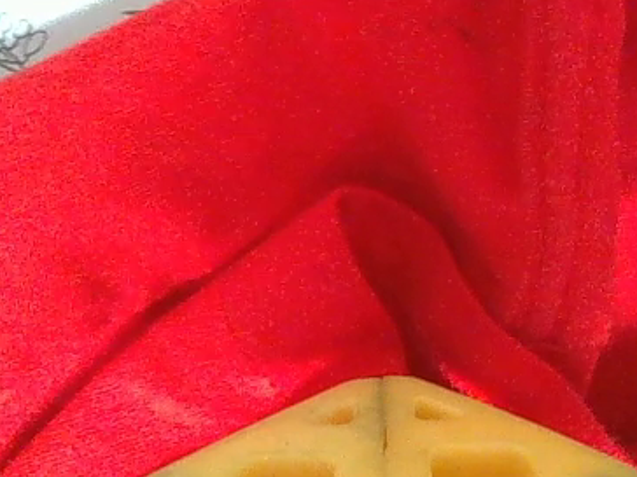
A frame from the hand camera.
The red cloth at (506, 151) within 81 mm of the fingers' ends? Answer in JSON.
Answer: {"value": true}
